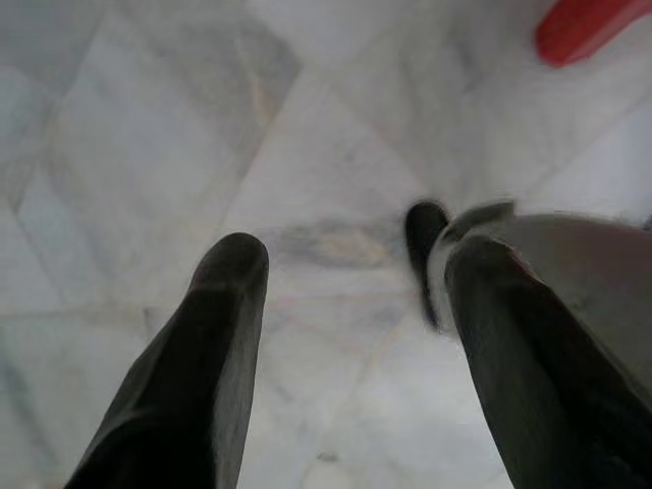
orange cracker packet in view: 0
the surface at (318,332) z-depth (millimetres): 652
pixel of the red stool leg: (586,26)
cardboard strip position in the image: not in frame
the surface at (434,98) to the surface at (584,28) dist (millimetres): 192
